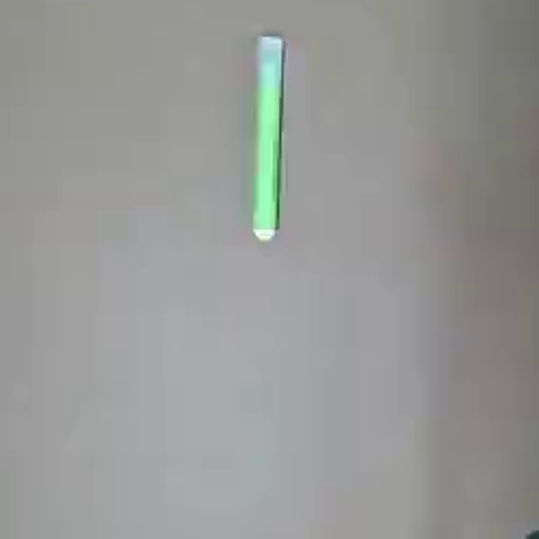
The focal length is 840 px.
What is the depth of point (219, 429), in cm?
60.9
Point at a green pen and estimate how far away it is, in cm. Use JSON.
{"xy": [269, 44], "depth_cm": 56.1}
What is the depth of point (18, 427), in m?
0.614
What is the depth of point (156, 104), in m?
0.572
